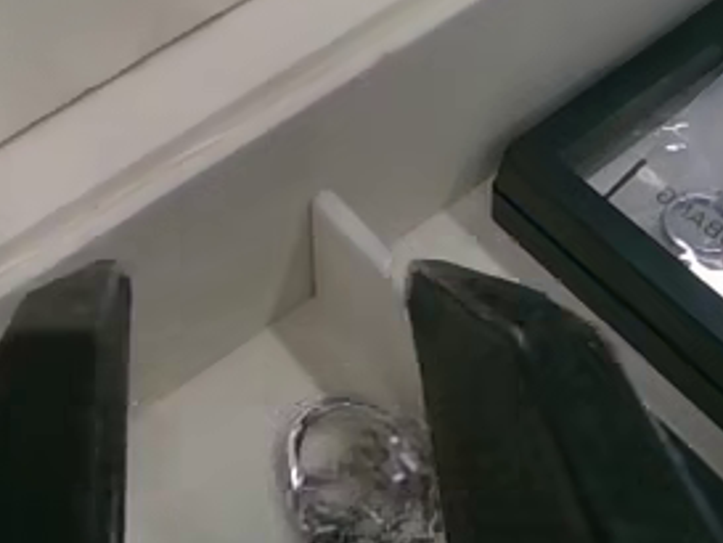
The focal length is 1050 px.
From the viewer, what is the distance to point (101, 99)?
14.7cm

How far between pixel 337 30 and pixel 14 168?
0.051 m

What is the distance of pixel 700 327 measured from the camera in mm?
167

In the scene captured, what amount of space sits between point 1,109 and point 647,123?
115mm

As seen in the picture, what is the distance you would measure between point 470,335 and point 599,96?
111 millimetres

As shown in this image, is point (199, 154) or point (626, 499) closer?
point (626, 499)

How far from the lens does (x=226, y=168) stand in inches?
5.56

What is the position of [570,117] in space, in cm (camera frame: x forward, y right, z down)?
(18.6, 3.5, -2.7)

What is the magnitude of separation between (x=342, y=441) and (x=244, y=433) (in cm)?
1.7

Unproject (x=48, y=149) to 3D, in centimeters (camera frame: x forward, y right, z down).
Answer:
(14.2, -4.4, -1.7)

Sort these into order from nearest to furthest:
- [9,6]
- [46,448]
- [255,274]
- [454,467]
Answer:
1. [46,448]
2. [454,467]
3. [9,6]
4. [255,274]

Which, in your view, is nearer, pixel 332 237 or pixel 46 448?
pixel 46 448

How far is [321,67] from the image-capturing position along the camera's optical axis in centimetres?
14.6

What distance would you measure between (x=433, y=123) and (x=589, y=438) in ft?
0.337

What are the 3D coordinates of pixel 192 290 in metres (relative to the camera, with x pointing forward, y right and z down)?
(0.158, -0.026, 0.003)

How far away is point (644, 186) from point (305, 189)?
0.065 meters

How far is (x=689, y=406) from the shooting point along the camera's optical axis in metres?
0.178

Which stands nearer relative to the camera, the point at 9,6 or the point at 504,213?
the point at 9,6

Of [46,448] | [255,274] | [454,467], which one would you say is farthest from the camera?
[255,274]

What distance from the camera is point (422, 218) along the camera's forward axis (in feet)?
0.624

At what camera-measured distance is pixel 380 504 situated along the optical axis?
0.545 ft

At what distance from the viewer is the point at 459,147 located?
0.588 feet

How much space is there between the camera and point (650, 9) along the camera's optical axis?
0.614 ft
